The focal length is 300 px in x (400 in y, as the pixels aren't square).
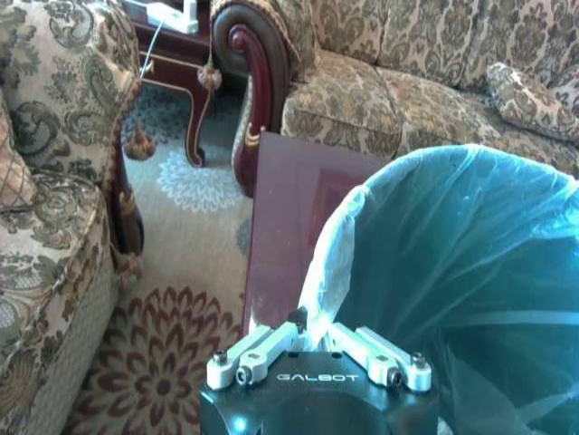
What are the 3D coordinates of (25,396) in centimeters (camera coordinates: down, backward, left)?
(22.5, -50.3, 46.6)

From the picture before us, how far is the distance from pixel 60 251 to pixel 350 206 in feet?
2.161

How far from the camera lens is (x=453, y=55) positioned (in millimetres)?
1737

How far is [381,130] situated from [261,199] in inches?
31.22

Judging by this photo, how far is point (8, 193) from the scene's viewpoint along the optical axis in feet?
1.897

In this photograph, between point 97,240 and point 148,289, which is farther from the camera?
point 148,289

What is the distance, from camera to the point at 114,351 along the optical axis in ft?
3.095

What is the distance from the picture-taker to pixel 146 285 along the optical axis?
42.89 inches

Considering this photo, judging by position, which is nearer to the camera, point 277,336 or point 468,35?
point 277,336

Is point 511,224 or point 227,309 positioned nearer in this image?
point 511,224

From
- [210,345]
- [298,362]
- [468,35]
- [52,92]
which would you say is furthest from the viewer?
[468,35]

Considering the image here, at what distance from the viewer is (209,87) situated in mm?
1226

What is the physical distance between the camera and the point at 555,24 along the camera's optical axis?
5.652 ft

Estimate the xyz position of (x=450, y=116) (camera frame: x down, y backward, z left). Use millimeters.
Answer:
(-377, -1395, -738)

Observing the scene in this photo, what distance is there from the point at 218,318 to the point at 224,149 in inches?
31.93

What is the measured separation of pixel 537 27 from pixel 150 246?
89.71 inches

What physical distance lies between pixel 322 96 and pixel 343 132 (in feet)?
0.484

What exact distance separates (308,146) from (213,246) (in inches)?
23.37

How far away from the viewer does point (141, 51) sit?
1215 millimetres

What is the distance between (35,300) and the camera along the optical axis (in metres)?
0.521

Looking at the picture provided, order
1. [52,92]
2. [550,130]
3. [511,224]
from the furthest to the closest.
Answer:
[550,130]
[52,92]
[511,224]

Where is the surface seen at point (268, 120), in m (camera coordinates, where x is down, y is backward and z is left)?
(-0.333, -1.283, 0.117)

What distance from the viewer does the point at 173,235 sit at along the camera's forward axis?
4.082 feet
